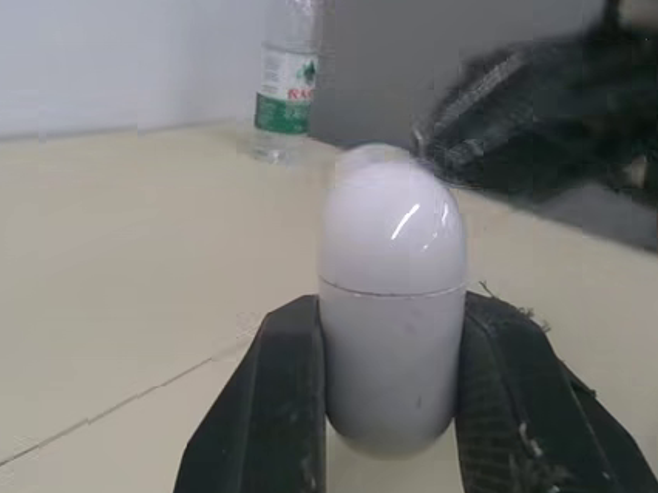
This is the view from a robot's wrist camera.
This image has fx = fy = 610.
How far off is the lid seen at (391, 224) from whoever took this picture? In cm, please. Return JSON. -> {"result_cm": 7.6}
Can I get the width of the lid seen at (391, 224)? In cm, please. Return JSON. -> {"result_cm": 1.8}
